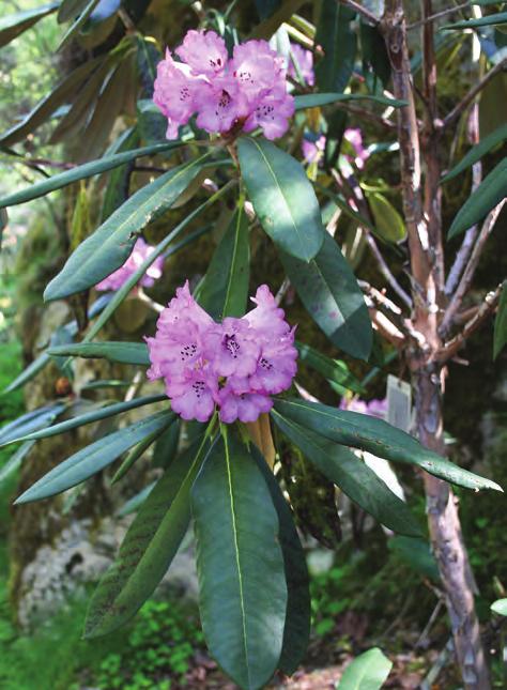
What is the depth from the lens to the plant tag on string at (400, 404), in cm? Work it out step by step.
Edge pixels: (399, 378), (398, 428)
Actual span across the view ≈ 7.0 cm
Span in the image = √((399 - 398)² + (428 - 378)²) = 50 px
Focal length ≈ 830 px
Depth = focal length × actual span / span in the image = 830 × 7.0 / 50 = 116.2 cm
